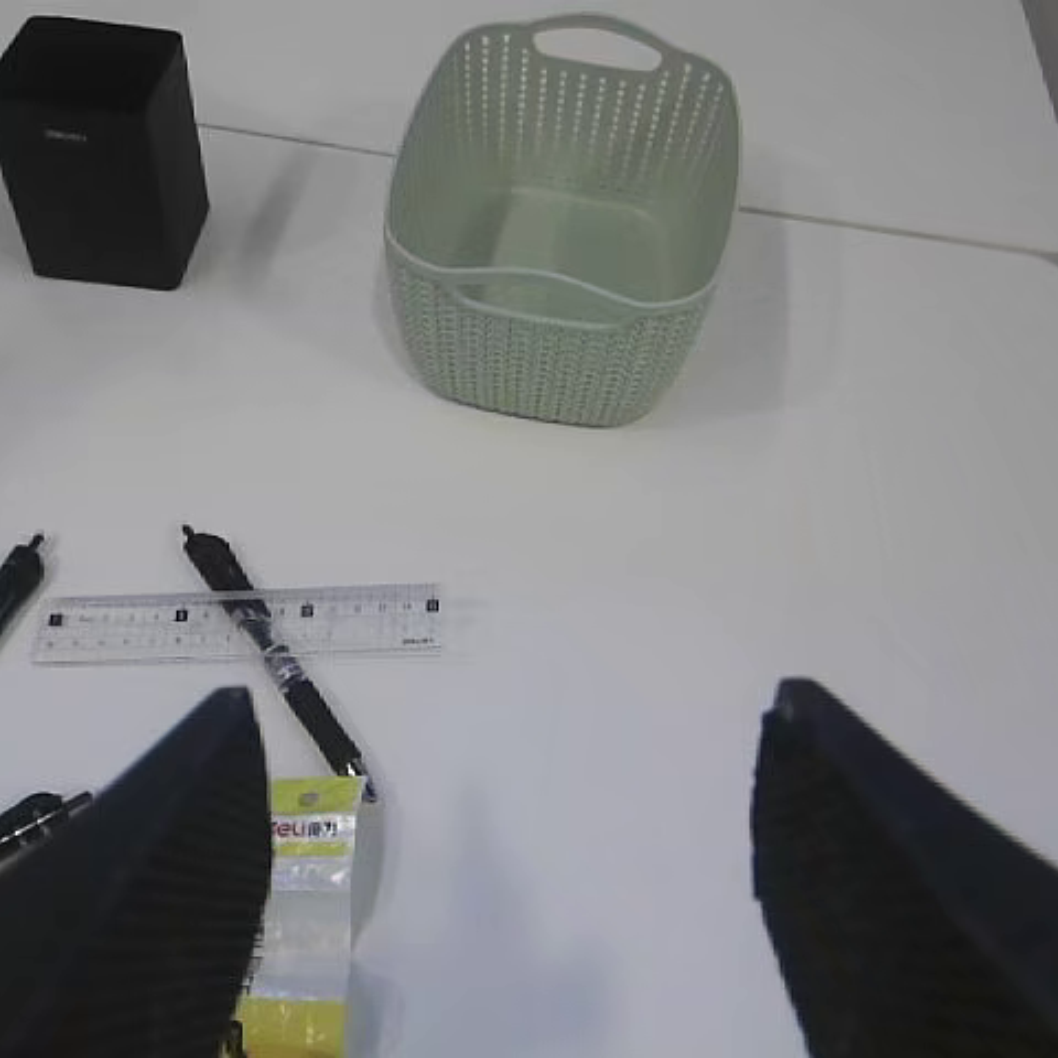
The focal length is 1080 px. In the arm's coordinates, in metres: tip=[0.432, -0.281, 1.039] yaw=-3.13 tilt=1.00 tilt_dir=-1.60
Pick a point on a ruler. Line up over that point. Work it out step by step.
Ruler: at (366, 618)
Spot straight below the gripper: (437, 1031)
Error right in the image ≈ -0.032 m
Error up in the image ≈ 0.151 m
Image right, in the arm's axes = (cos(yaw), sin(yaw)) = (cos(-3.13), sin(-3.13)) = (-1.000, -0.012)
Image up, in the arm's axes = (-sin(yaw), cos(yaw)) = (0.012, -1.000)
Move = error right × image right + error up × image up = -0.032 × (-1.000, -0.012) + 0.151 × (0.012, -1.000) = (0.034, -0.151) m
Target = tip + move = (0.432, -0.281) + (0.034, -0.151) = (0.466, -0.432) m
Distance to move = √(0.034² + (-0.151)²) = 0.155 m
Lined up already (within 0.02 m)? 0.155 ≥ 0.02, so no
